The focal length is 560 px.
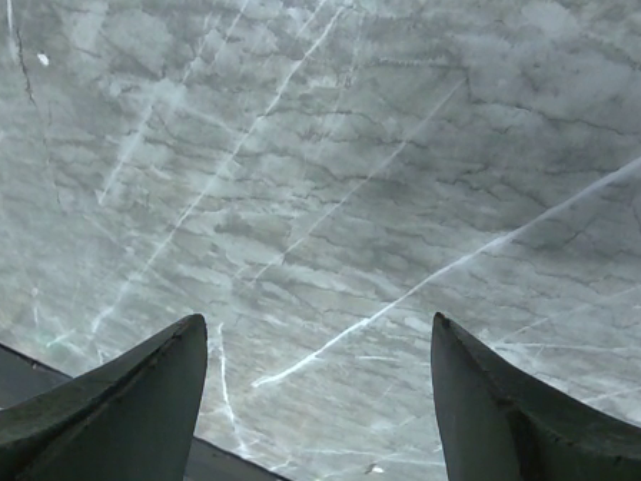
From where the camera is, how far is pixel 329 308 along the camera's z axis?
0.214 m

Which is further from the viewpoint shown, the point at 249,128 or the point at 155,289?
the point at 155,289

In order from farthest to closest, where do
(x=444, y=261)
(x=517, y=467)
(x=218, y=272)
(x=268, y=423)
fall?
(x=268, y=423)
(x=218, y=272)
(x=444, y=261)
(x=517, y=467)

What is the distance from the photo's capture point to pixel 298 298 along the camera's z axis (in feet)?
0.714

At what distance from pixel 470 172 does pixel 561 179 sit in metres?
0.023

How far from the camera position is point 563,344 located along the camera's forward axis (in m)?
0.181

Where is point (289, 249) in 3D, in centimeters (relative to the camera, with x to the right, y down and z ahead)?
(-1.1, 0.3, 20.0)

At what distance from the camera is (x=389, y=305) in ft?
0.658

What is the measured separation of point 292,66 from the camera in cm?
14.8

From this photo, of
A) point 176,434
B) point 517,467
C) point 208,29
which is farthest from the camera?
point 208,29

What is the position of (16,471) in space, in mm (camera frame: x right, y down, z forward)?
(-34, 26, 63)

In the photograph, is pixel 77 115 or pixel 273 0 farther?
pixel 77 115

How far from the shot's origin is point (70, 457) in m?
0.075

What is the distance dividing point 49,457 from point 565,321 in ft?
0.498

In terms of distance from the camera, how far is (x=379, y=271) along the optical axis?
0.189 m

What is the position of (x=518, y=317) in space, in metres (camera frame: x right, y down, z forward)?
(0.064, 0.025, 0.180)

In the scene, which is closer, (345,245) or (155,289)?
(345,245)

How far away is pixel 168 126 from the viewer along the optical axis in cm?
18.1

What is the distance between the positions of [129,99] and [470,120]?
0.106 m

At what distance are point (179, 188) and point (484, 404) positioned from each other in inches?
5.49

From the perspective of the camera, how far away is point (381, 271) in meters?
0.189

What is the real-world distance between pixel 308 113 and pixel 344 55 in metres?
0.022

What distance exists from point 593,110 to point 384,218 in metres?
0.067
